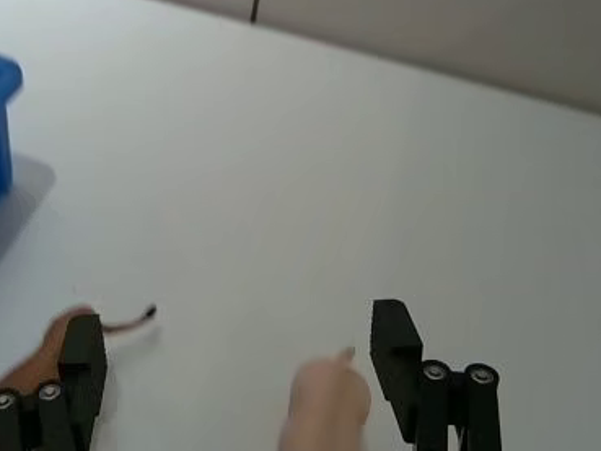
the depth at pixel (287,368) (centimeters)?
30.0 centimetres.
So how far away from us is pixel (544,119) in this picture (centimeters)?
48.9 centimetres.
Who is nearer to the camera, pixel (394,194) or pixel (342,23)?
Pixel (394,194).
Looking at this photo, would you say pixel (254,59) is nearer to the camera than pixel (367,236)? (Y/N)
N.
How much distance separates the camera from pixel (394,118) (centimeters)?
45.7 centimetres.
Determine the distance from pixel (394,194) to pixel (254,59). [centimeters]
15.5 centimetres.
